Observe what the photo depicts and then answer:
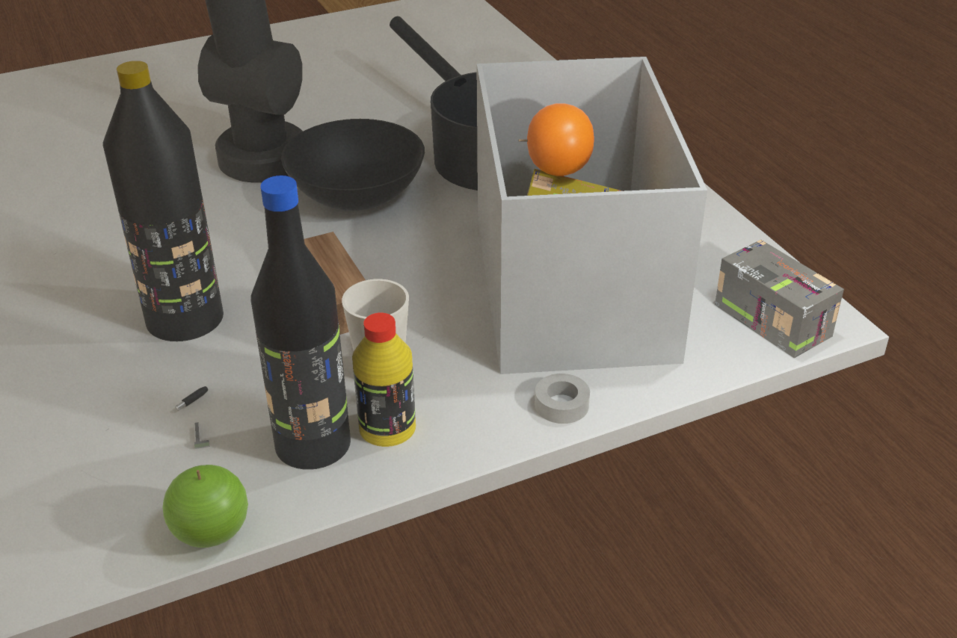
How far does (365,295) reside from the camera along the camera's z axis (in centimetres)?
119.6

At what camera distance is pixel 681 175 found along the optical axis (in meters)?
1.17

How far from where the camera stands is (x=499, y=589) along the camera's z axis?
188.1 cm

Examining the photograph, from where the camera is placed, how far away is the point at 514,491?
2.06 meters

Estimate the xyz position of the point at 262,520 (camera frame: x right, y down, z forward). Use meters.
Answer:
(-0.202, 0.188, 1.058)

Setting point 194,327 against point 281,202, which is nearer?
point 281,202

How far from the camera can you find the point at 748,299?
1262 millimetres

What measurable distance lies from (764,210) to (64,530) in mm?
2107

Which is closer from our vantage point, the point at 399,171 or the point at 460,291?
the point at 460,291

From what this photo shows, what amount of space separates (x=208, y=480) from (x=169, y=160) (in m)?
0.34

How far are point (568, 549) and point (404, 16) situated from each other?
966 mm

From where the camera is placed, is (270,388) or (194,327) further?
(194,327)

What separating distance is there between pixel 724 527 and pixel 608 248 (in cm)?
100.6

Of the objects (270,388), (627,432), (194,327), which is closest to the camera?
(270,388)

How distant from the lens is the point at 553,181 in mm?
1300

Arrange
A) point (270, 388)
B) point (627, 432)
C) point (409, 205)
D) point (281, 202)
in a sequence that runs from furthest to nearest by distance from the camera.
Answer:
point (409, 205)
point (627, 432)
point (270, 388)
point (281, 202)

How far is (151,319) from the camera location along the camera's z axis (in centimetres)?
125.9

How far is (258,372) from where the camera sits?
1225 mm

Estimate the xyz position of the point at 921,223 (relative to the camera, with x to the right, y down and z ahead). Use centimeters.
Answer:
(107.3, -23.3, 274.4)

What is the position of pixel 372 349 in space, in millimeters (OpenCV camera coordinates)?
(-100, 29, 1074)

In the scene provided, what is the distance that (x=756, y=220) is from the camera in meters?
2.76

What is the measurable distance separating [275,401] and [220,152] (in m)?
0.58

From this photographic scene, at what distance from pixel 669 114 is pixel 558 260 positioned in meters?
0.22
